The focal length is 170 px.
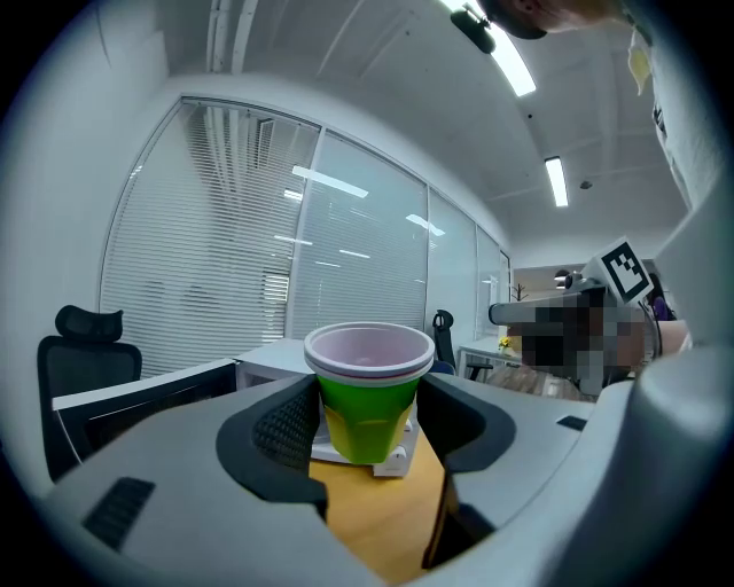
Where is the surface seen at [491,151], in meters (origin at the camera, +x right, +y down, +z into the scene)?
(1.942, -2.188, 1.903)

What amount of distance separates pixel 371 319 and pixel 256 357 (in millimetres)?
891

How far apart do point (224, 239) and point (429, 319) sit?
1689mm

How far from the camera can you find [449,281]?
180.6 centimetres

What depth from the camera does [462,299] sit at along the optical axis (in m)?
1.99

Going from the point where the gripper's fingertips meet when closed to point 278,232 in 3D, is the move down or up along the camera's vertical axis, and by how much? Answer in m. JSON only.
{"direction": "up", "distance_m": 0.391}

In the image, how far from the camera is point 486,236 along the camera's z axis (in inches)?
100.05

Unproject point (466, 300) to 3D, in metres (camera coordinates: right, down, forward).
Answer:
(1.273, 0.119, 2.041)

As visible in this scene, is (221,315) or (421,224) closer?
(221,315)

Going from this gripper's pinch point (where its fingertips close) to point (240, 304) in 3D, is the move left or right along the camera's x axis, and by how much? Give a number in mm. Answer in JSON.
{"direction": "left", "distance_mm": 666}

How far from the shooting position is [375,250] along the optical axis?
1.25m

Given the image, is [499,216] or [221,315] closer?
[221,315]

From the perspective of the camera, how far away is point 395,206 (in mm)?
1371

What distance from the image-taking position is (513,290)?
3490mm

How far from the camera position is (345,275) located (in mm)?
1116

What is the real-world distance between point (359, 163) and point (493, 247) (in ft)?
9.34

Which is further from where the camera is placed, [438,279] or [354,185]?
[438,279]

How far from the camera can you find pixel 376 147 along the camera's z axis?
1.29 metres

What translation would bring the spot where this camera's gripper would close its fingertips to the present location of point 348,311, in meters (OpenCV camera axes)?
(-0.132, 0.076, 1.014)

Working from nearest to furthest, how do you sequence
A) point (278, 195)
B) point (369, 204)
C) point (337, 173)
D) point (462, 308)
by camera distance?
point (278, 195)
point (337, 173)
point (369, 204)
point (462, 308)

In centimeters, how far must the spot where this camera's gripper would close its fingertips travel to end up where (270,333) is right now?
93.6

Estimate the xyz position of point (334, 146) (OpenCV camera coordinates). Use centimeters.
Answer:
(-24.7, -110.3, 106.9)

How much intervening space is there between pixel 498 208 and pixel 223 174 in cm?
433.7

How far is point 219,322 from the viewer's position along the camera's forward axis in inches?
28.37

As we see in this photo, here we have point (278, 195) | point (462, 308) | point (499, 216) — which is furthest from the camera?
point (499, 216)

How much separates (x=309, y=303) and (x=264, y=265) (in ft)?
1.08

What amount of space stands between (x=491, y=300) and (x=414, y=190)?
7.456 feet
